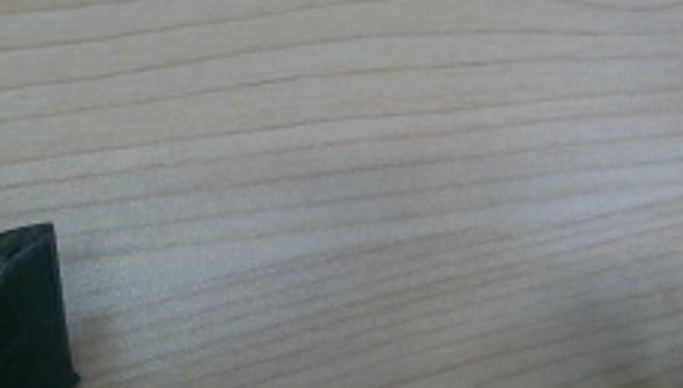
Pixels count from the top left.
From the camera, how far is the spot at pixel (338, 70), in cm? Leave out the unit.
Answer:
13
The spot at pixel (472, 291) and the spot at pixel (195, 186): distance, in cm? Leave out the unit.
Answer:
5
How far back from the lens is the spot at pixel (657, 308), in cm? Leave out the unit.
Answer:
11
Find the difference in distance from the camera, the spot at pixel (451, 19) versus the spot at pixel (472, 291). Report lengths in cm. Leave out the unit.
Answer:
3
